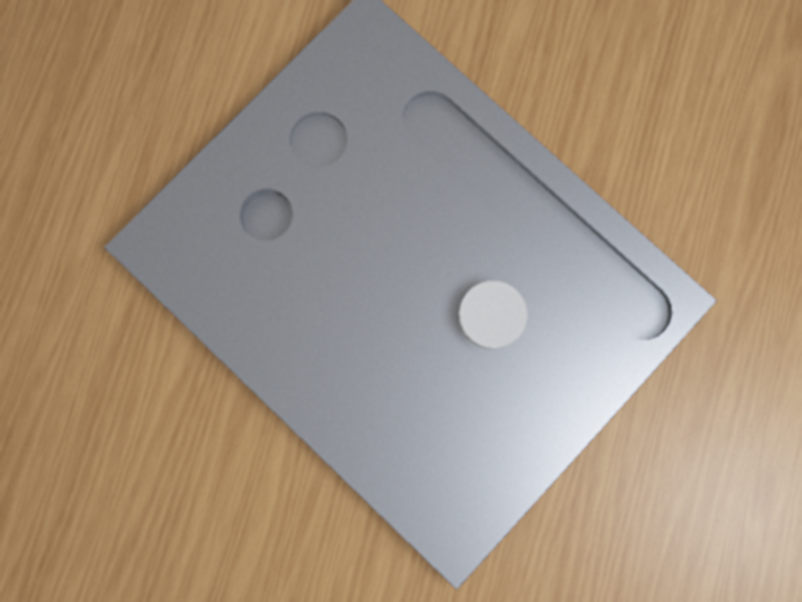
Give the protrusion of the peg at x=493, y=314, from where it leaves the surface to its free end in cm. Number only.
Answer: 0.7
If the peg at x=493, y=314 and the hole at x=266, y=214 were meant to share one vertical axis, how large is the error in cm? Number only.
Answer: 9.9
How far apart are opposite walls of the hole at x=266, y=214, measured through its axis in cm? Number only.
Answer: 2.1
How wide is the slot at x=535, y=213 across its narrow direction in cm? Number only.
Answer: 2.3
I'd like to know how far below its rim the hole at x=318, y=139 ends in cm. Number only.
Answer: 0.4
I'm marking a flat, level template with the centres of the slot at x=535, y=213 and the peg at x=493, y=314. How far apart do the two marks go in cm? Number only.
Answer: 4.6
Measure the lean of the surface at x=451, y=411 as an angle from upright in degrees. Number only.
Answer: 90
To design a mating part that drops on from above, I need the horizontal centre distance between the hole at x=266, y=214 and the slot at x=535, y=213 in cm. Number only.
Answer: 10.8
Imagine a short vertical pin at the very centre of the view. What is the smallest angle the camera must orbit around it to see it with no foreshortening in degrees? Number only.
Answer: 83
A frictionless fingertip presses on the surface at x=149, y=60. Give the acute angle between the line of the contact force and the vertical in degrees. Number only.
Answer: 0
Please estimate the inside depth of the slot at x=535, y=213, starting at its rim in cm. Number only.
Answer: 0.5
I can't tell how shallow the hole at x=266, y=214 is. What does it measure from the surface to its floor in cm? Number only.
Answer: 0.8
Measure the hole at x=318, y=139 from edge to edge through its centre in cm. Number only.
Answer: 2.3
